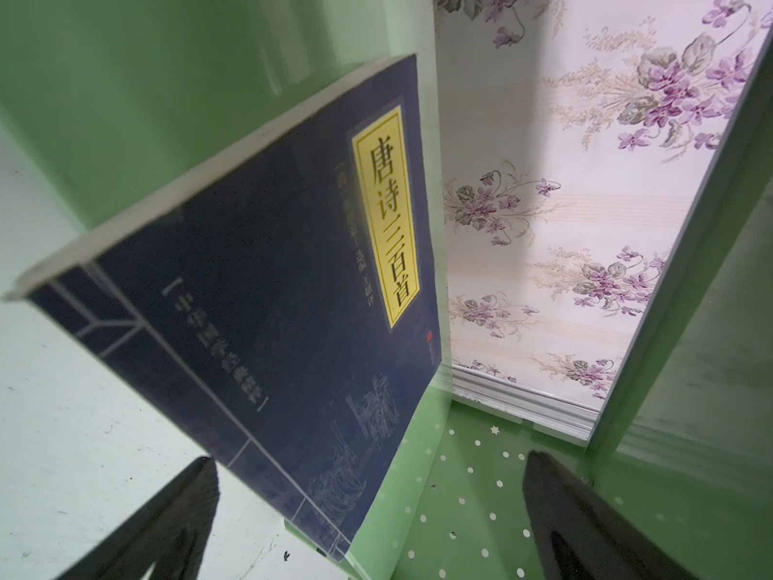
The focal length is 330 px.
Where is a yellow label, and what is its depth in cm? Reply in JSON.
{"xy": [378, 143], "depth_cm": 12.4}
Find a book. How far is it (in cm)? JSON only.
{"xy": [250, 295], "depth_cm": 8.9}
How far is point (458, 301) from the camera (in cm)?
58.8
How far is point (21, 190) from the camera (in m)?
0.141
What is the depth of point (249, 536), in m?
0.304
